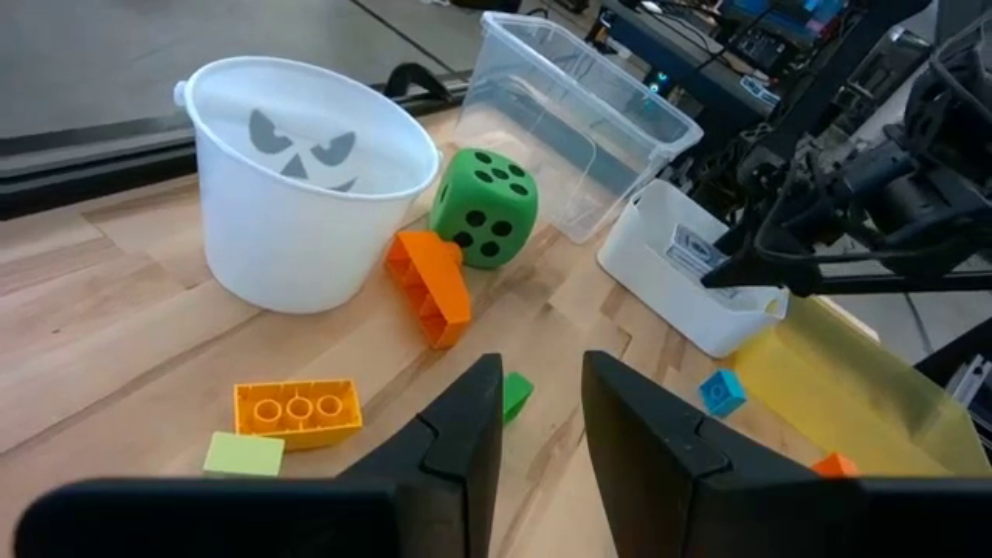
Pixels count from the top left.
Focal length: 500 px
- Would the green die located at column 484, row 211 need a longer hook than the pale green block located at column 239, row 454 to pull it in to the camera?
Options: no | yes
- yes
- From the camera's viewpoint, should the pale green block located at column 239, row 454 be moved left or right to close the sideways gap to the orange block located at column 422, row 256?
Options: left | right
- right
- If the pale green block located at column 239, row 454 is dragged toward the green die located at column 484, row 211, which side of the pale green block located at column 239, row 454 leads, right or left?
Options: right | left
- right
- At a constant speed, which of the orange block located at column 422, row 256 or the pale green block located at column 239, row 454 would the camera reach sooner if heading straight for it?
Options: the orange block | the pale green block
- the pale green block
